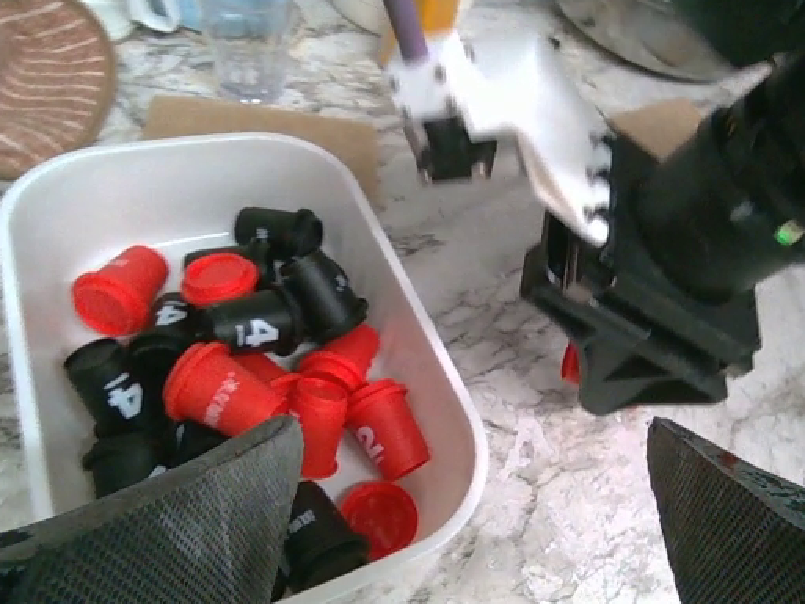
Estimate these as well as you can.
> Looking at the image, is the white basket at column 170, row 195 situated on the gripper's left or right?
left
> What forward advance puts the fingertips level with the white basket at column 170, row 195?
roughly 7.7 inches
